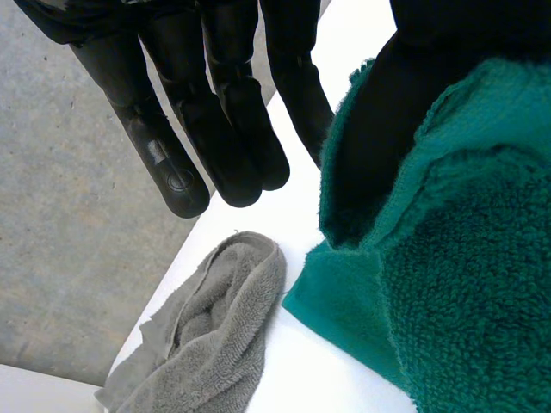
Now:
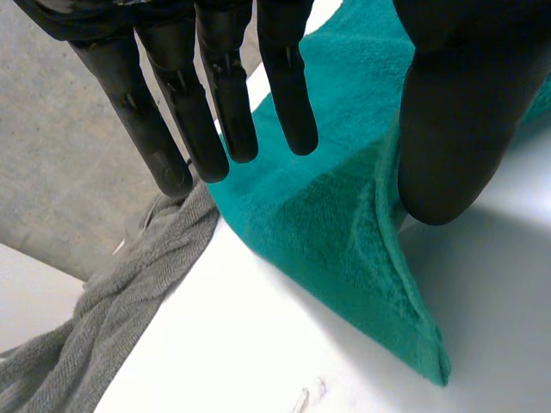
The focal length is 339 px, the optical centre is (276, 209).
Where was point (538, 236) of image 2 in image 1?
out of view
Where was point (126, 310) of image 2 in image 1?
out of view
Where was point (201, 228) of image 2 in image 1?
[253, 358]
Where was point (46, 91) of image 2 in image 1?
[34, 188]
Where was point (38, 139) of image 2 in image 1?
[29, 241]
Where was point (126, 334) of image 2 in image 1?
out of view
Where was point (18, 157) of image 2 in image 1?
[8, 264]
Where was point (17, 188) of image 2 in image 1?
[9, 297]
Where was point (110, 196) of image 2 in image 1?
[113, 286]
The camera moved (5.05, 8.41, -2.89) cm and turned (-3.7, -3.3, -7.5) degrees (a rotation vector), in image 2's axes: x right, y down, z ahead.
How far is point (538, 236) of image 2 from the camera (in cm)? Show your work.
Same point in image 1: out of view, so can't triangulate
Estimated depth ≈ 11.6 cm
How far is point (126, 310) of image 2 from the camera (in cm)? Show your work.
Same point in image 1: out of view, so can't triangulate
Estimated depth ≈ 31.0 cm
